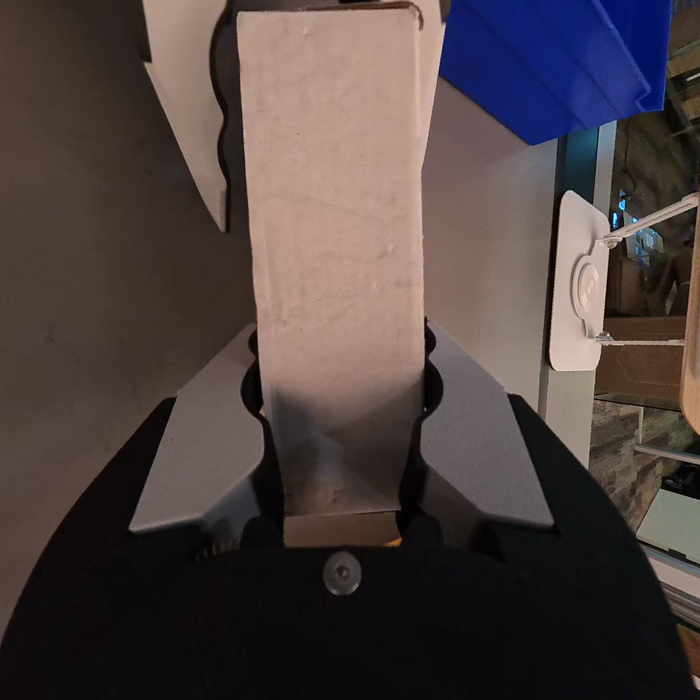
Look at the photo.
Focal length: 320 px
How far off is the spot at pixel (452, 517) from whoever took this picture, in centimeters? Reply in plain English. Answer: Looks like 6.7 centimeters.
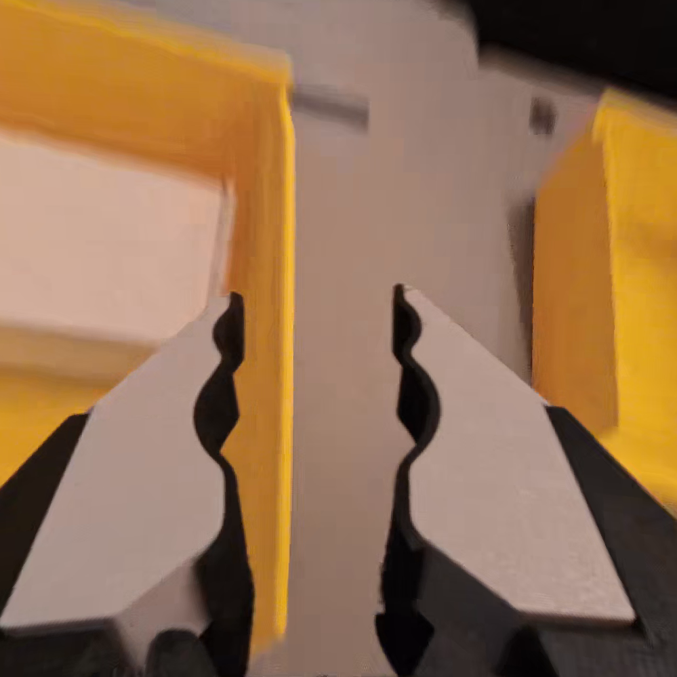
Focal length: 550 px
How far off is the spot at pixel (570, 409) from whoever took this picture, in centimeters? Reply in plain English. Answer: Looks like 39.4 centimeters.
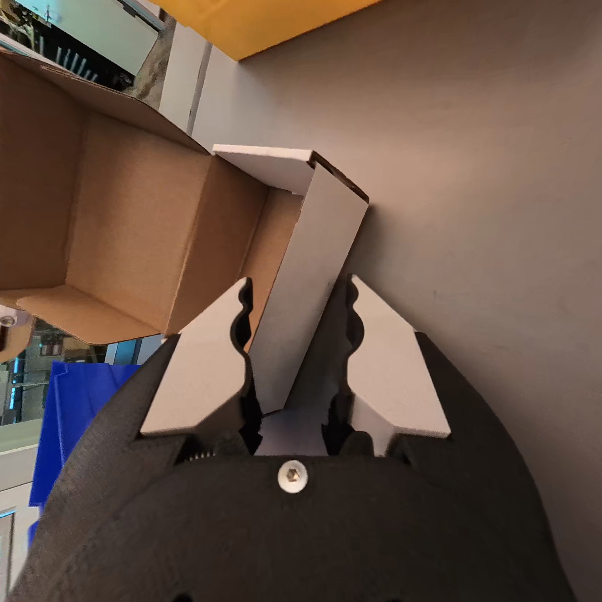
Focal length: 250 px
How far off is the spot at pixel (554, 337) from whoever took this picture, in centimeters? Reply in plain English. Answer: Looks like 9.5 centimeters.
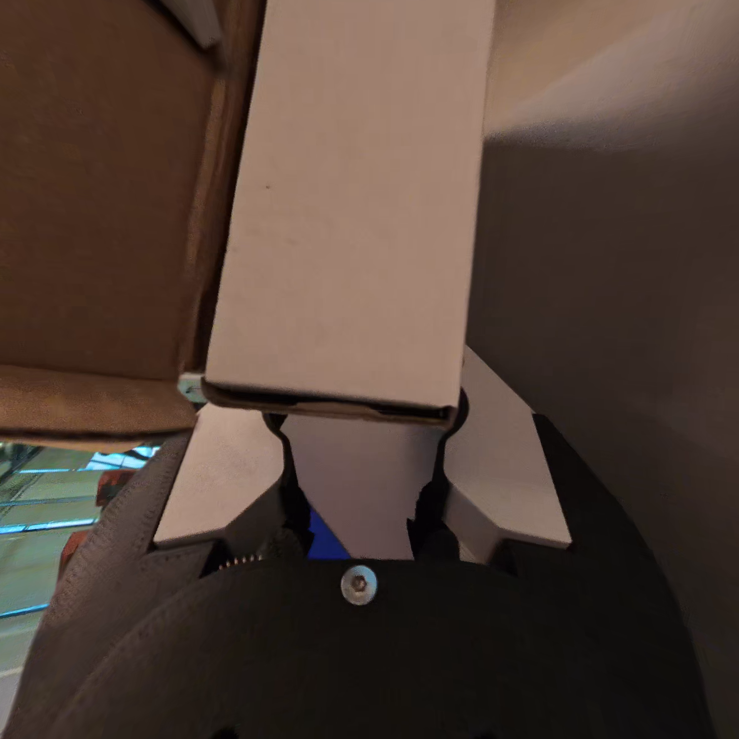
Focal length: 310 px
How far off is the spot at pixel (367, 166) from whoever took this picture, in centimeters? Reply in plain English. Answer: Looks like 6.2 centimeters.
